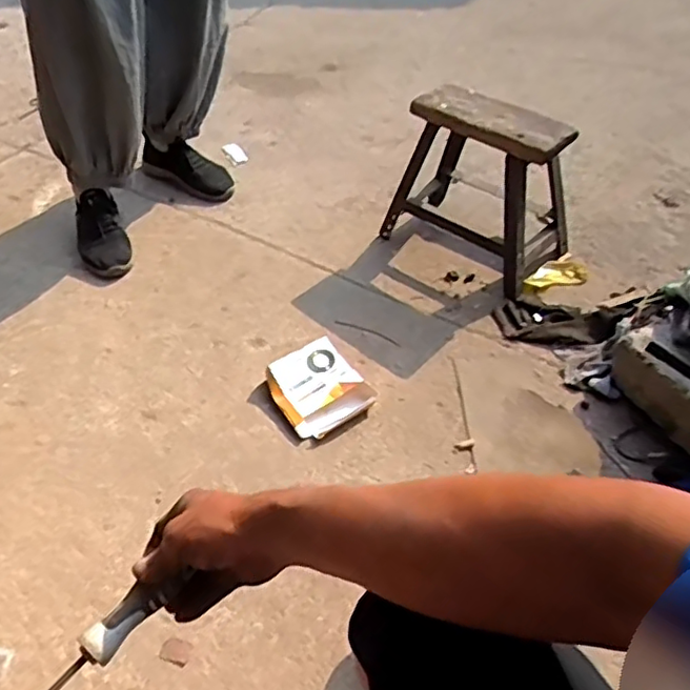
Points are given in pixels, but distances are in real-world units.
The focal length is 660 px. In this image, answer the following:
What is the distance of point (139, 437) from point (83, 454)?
0.257 feet

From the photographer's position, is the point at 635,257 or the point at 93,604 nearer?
the point at 93,604

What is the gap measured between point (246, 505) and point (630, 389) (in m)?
0.683

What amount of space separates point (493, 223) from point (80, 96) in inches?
30.10

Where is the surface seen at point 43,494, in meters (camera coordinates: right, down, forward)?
(-0.403, 0.200, 0.883)

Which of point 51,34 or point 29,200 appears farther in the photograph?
point 29,200

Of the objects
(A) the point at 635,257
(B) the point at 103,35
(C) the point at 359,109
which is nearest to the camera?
(B) the point at 103,35

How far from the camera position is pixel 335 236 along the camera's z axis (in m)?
1.269

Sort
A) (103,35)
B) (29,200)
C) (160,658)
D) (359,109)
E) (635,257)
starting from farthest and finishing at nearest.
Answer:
(359,109) → (29,200) → (635,257) → (103,35) → (160,658)

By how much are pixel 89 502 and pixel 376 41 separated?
1.294 m

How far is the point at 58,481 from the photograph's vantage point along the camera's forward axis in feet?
2.948

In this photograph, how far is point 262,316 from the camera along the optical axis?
113.3 cm

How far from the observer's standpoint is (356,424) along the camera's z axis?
96.9 cm

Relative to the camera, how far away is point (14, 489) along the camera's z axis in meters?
0.886

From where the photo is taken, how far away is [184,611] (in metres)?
0.534

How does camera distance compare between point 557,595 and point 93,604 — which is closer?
point 557,595

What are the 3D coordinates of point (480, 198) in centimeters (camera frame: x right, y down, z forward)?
(25.7, -27.9, 125.8)

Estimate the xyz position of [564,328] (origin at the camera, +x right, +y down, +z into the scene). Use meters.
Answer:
(0.356, -0.026, 1.073)

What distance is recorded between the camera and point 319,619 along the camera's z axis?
760mm

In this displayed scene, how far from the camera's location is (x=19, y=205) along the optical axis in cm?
129.5

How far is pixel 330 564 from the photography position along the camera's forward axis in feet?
1.439

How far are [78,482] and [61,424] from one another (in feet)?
0.367

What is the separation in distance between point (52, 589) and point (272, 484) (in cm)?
29.5
